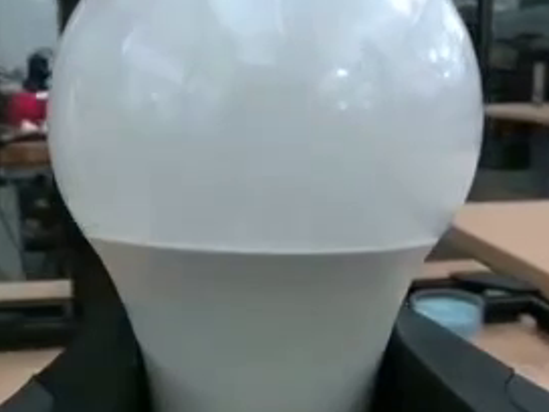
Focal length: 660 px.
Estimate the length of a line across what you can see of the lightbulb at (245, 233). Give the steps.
Real span ≈ 4.2 cm
Endpoints: (94, 245), (450, 219)
Span in the image = √((450 − 94)² + (245 − 219)²) = 357 px
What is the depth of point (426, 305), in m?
0.498
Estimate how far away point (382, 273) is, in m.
0.074
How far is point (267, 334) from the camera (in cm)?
7.5
